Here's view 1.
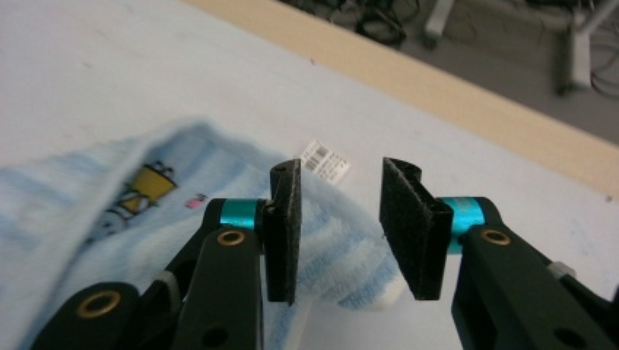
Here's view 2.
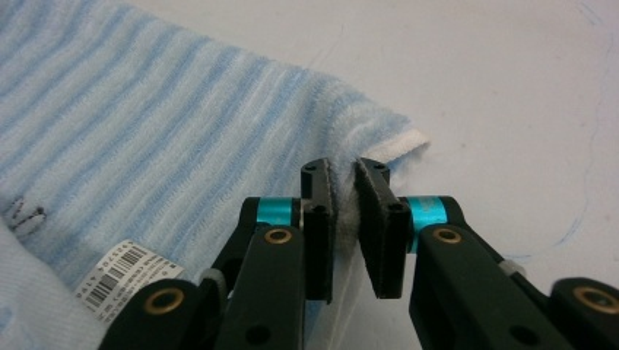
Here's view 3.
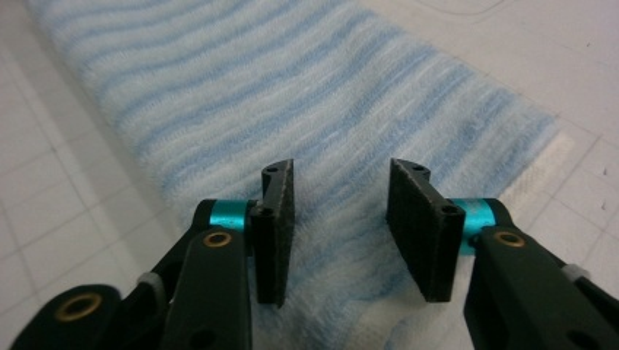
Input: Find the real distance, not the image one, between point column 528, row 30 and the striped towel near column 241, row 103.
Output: roughly 18.5 cm
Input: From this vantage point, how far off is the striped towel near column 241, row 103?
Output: roughly 15.9 cm
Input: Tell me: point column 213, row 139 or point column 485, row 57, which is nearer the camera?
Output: point column 213, row 139
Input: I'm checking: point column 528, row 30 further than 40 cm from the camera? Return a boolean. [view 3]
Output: false
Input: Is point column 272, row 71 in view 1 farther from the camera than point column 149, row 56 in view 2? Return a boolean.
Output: true
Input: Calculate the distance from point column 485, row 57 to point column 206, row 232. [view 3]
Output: roughly 18.7 cm
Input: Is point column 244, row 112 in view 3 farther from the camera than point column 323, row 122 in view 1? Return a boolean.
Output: false
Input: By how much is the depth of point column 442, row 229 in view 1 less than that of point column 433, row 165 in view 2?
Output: 6.6 cm
